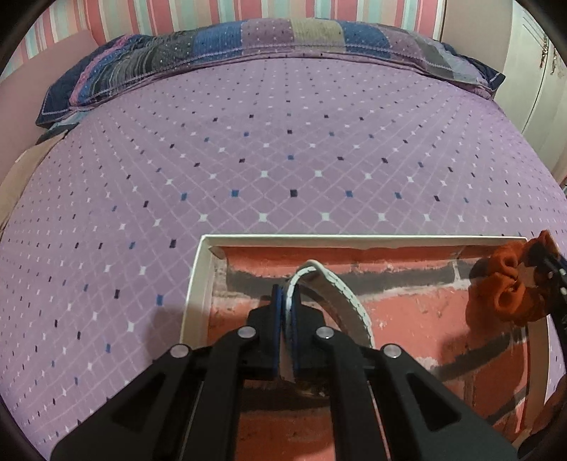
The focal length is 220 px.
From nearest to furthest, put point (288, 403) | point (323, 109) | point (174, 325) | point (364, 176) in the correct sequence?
point (288, 403) → point (174, 325) → point (364, 176) → point (323, 109)

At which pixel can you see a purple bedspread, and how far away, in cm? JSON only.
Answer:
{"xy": [248, 159], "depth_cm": 22.5}

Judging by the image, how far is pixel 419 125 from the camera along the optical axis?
28.0 centimetres

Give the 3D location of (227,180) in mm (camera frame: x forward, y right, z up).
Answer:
(209, -56, 52)

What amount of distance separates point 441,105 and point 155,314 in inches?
25.24

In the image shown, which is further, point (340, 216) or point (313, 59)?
point (313, 59)

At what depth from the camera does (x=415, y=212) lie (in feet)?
0.608

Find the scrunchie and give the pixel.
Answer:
[500, 283]

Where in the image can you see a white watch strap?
(349, 296)

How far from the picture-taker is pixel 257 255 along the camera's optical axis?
15.0 centimetres

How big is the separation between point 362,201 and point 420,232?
6.4 centimetres

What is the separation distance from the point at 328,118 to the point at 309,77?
0.212m

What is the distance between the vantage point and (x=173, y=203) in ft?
0.646

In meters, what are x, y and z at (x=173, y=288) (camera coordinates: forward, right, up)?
(0.151, -0.086, -0.043)

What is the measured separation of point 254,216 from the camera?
0.605 feet

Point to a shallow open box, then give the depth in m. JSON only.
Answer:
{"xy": [198, 279], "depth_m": 0.126}

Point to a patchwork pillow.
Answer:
[248,39]

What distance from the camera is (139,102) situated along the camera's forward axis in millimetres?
409

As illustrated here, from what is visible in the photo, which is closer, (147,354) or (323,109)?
(147,354)

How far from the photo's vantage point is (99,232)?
0.606ft

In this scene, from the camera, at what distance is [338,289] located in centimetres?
11.4

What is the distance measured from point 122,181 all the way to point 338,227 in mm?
272
